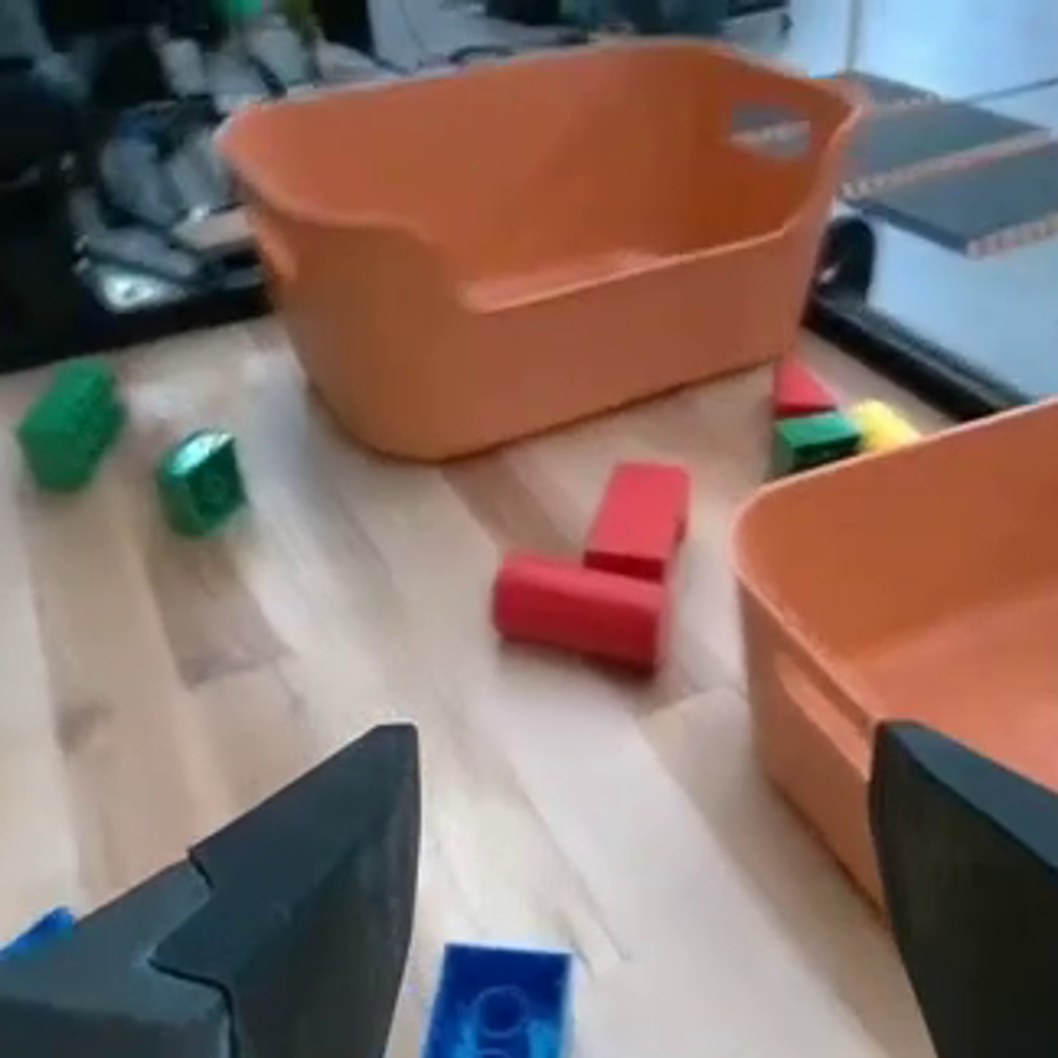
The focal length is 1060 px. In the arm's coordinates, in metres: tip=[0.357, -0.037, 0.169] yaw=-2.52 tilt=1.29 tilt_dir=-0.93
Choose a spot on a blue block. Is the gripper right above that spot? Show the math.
Blue block: at (481, 1053)
Where the gripper would land: below the image
Error right in the image ≈ -0.033 m
Error up in the image ≈ 0.057 m
Image right, in the arm's axes = (cos(yaw), sin(yaw)) = (cos(-2.52), sin(-2.52)) = (-0.813, -0.582)
Image up, in the arm's axes = (-sin(yaw), cos(yaw)) = (0.582, -0.813)
Move = error right × image right + error up × image up = -0.033 × (-0.813, -0.582) + 0.057 × (0.582, -0.813) = (0.060, -0.027) m
New position = tip + move = (0.357, -0.037) + (0.060, -0.027) = (0.417, -0.064) m
Length of the move = √(0.060² + (-0.027)²) = 0.066 m
Lined up (within 0.02 m)? 0.066 ≥ 0.02, so no
